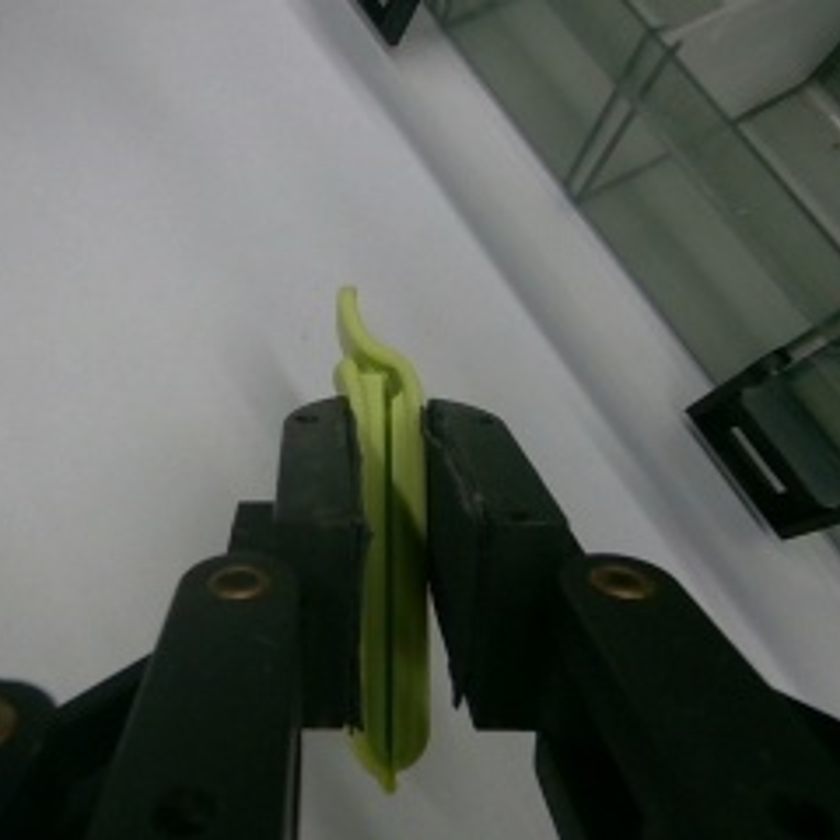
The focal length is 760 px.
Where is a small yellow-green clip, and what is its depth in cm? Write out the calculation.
Position in the image: (379, 386)
Opposite edges: (377, 339), (398, 773)
Size in the image = √((398 − 377)² + (773 − 339)²) = 435 px
Real size ≈ 4.9 cm
Distance = focal length × real size / size in the image = 760 × 4.9 / 435 = 8.6 cm
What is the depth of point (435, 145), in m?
0.153
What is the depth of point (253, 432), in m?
0.133
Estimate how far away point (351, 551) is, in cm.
7.2
